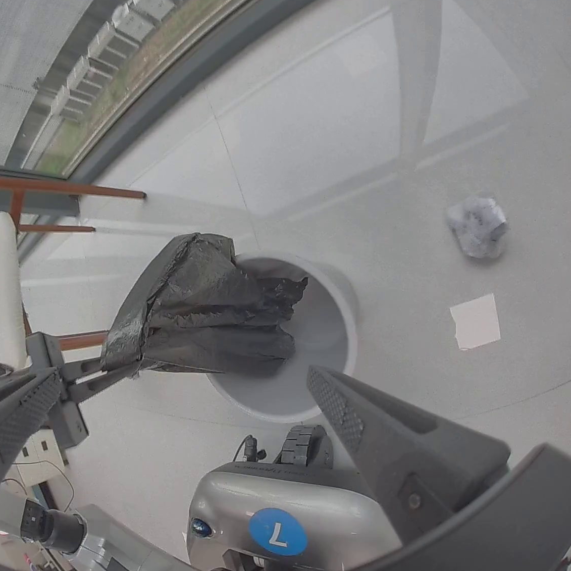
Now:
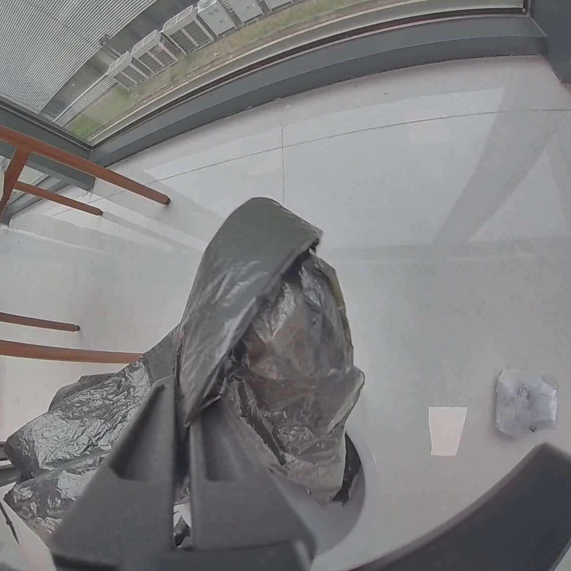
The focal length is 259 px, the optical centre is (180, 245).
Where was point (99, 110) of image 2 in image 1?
[59, 146]
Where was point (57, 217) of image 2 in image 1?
[56, 255]
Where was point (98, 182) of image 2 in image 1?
[84, 202]
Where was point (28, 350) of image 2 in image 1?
[72, 342]
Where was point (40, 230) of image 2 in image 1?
[44, 273]
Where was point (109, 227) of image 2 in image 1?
[104, 243]
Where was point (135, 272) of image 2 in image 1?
[138, 261]
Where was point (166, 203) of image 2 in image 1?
[145, 198]
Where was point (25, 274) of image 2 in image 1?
[45, 312]
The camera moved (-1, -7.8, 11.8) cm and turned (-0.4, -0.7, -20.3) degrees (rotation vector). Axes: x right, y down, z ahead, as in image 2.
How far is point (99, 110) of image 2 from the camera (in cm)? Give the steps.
Match in image 1: (59, 146)
Lens distortion: too large to triangulate
Depth ~ 77.2 cm
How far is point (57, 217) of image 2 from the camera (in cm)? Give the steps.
Match in image 1: (56, 255)
Lens distortion: too large to triangulate
Depth ~ 119.6 cm
